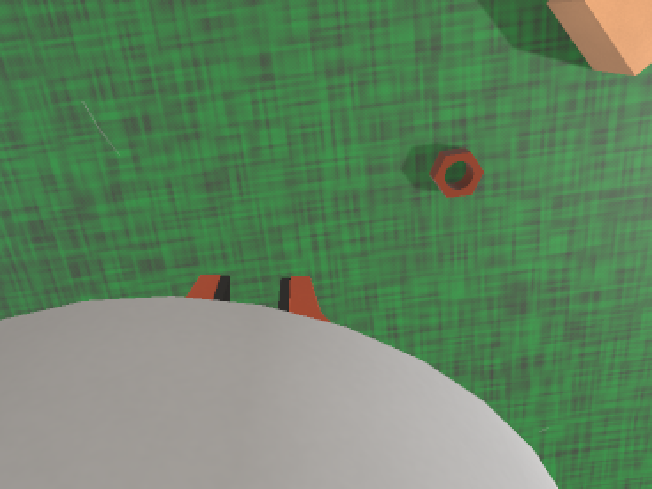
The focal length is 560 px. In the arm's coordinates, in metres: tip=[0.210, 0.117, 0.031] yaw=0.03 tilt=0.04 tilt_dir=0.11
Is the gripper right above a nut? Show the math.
Nut: at (468, 178)
Going straight down, the gripper lands at: (265, 170)
Offset right in the picture ≈ 0.092 m
Offset up in the picture ≈ -0.001 m
Picture right, in the arm's axes = (cos(yaw), sin(yaw)) = (cos(0.03), sin(0.03)) = (1.000, 0.030)
Picture up, in the arm's axes = (-sin(yaw), cos(yaw)) = (-0.030, 1.000)
Move = offset right · picture right + offset up · picture up = 0.092 · (1.000, 0.030) + (-0.001) · (-0.030, 1.000) = (0.092, 0.002) m
Goal = tip + move = (0.210, 0.117) + (0.092, 0.002) = (0.302, 0.119) m
Distance to move = √(0.092² + 0.002²) = 0.092 m
Lined up (within 0.02 m)? 0.092 ≥ 0.02, so no
